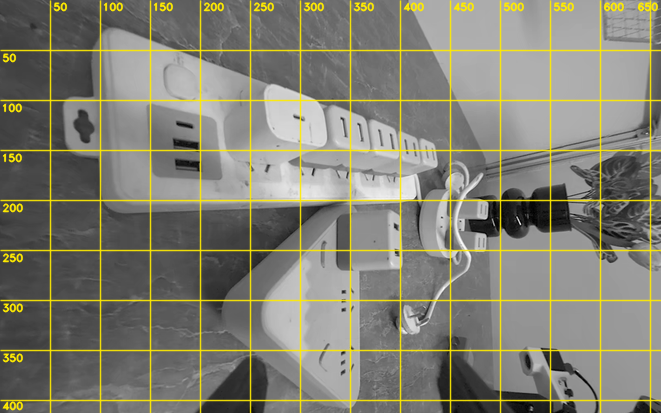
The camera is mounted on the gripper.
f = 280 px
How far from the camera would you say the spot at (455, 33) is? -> 54.2 centimeters
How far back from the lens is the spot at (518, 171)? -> 80.8 centimeters
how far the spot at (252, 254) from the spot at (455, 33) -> 57.7 centimeters
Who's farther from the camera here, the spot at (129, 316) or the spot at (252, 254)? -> the spot at (252, 254)
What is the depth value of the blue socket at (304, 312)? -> 17.1 centimeters
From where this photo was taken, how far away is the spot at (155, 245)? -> 15.9 centimeters
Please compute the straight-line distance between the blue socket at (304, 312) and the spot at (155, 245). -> 9.1 centimeters
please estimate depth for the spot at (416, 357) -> 35.1 centimeters
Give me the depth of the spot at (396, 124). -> 39.2 centimeters
